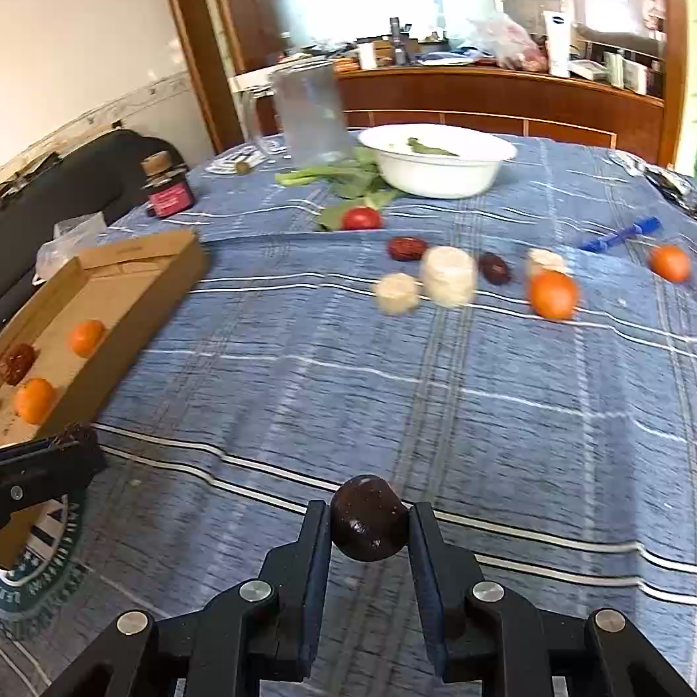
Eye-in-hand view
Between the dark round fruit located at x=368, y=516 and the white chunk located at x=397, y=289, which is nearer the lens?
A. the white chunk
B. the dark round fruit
B. the dark round fruit
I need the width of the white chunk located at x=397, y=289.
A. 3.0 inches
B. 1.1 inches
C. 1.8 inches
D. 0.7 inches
B. 1.1 inches
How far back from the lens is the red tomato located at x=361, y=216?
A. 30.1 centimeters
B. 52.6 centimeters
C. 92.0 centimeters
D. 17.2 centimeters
A. 30.1 centimeters
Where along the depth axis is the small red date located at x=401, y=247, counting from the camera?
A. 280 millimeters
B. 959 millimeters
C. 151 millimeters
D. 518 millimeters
A. 280 millimeters
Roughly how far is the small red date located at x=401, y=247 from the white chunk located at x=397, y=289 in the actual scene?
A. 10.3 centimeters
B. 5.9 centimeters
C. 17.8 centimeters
B. 5.9 centimeters
